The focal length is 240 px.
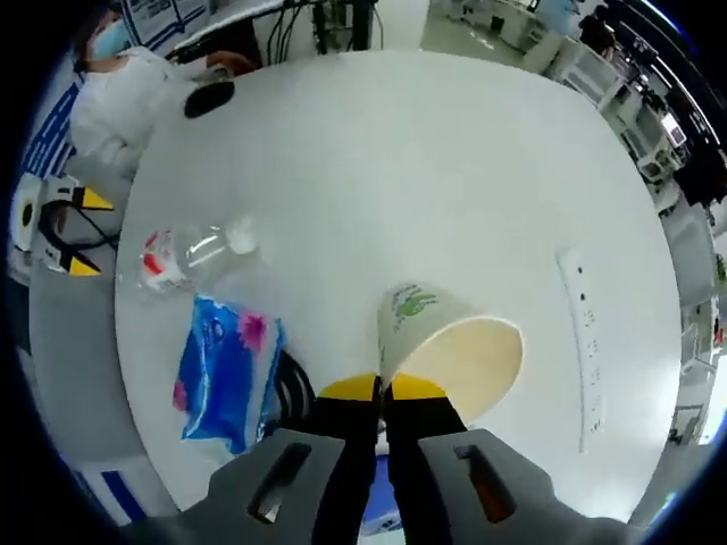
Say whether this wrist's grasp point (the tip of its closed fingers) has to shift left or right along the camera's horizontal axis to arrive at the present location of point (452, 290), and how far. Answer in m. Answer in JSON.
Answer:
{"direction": "right", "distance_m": 0.056}

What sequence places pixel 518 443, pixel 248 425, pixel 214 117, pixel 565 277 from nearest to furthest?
1. pixel 248 425
2. pixel 518 443
3. pixel 565 277
4. pixel 214 117

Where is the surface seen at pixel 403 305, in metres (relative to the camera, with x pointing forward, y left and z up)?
(0.133, -0.015, -0.023)

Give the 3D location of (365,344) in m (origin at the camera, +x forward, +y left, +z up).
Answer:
(0.191, 0.011, -0.067)

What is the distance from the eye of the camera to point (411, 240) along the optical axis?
8.62 inches

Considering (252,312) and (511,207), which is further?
(511,207)

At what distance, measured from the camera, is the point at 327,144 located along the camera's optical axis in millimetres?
245

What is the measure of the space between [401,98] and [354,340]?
12.40 inches

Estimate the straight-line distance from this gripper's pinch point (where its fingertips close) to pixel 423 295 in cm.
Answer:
4.1

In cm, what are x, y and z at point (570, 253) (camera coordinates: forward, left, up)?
(23.3, -24.5, 1.3)

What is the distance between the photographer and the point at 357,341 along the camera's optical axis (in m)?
0.191

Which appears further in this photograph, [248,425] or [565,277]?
[565,277]

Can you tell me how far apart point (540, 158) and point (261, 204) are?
0.378m

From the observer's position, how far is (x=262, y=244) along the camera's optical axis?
207mm

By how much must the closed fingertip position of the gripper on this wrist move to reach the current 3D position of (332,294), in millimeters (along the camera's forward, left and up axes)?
(73, 50, 30)

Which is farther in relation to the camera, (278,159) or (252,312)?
(278,159)

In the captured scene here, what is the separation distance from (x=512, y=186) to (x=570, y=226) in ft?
0.346

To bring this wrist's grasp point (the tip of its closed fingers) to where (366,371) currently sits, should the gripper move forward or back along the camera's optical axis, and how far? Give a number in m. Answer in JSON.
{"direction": "forward", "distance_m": 0.057}

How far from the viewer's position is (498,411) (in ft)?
0.589

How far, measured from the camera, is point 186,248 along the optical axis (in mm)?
147

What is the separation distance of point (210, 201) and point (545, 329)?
1.294 feet

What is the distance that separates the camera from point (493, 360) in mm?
106

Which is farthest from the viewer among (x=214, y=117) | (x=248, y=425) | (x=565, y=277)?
(x=214, y=117)

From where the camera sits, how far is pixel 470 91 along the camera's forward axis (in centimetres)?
30.4

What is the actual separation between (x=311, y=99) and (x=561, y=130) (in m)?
0.458

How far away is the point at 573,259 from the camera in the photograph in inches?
9.09

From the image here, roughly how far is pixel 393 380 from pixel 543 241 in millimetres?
246
